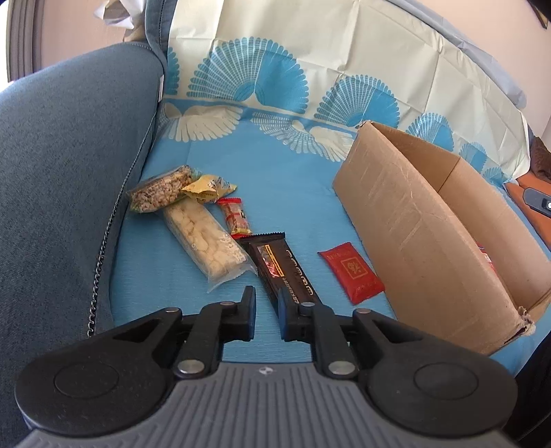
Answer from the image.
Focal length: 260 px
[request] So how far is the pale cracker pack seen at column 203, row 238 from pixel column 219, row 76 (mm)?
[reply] approx. 384 millimetres
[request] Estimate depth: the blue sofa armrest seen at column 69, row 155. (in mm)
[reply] approx. 130 millimetres
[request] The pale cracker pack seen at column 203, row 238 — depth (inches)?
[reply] approx. 9.5 inches
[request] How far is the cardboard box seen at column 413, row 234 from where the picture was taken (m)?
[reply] approx. 0.247 metres
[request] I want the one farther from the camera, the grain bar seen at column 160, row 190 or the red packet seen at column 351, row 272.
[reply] the red packet
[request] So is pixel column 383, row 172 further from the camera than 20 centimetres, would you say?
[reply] yes
